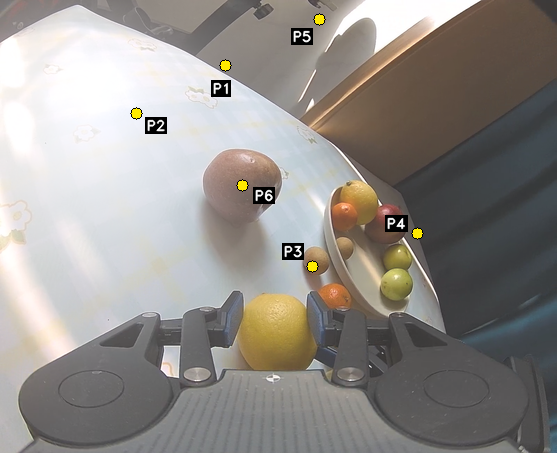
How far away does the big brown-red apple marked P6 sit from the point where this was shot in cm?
18.6 cm
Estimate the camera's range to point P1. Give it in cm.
82.6 cm
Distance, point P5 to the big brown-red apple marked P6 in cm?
84.3 cm
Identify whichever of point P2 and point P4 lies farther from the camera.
Point P4
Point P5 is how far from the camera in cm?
63.5 cm
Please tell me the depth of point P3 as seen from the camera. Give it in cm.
25.1 cm
